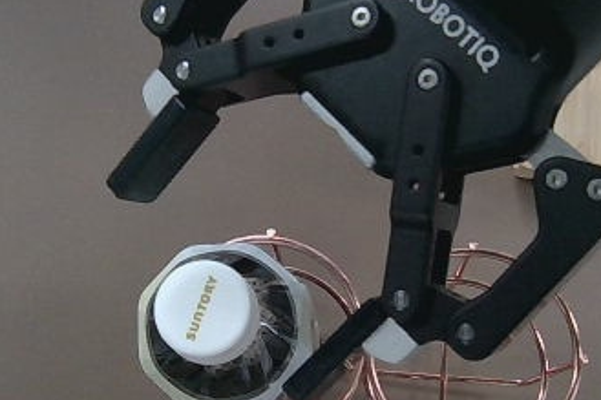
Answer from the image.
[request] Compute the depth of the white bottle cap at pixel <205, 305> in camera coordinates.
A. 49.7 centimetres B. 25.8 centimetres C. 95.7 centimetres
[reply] B
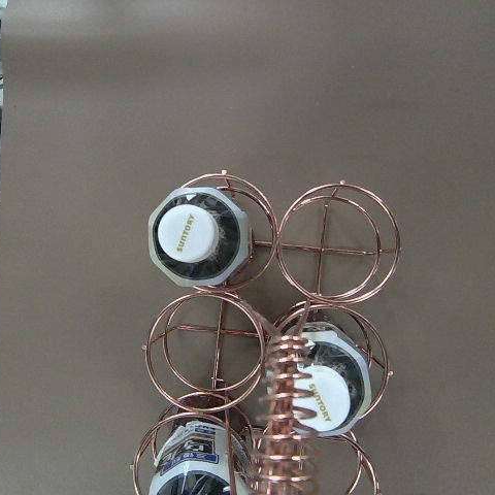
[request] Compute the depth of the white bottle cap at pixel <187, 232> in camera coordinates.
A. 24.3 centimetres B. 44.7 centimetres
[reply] A
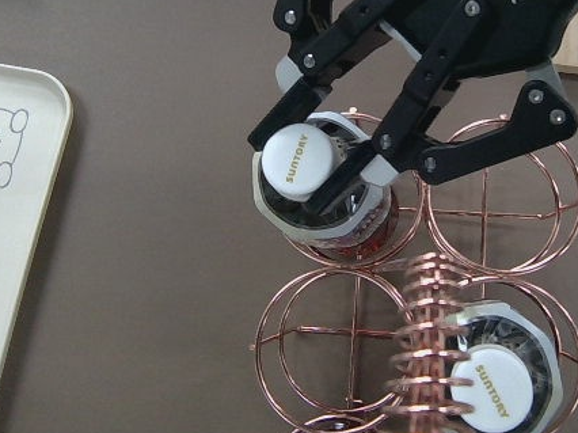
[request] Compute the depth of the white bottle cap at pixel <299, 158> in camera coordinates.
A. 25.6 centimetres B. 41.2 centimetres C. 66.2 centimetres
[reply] A
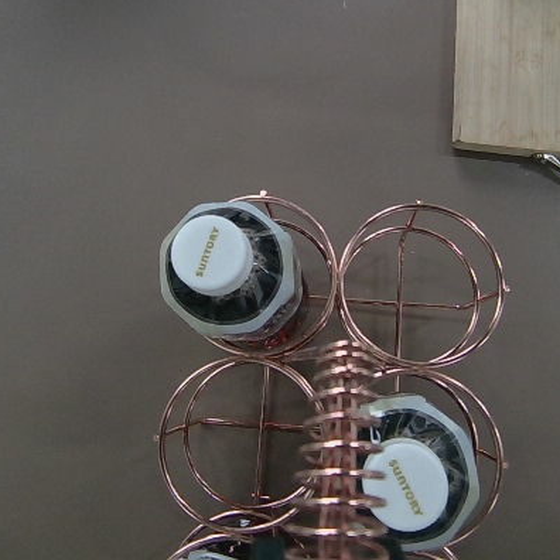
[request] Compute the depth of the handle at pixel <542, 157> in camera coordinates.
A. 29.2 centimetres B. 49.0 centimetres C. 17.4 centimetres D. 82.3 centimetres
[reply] B
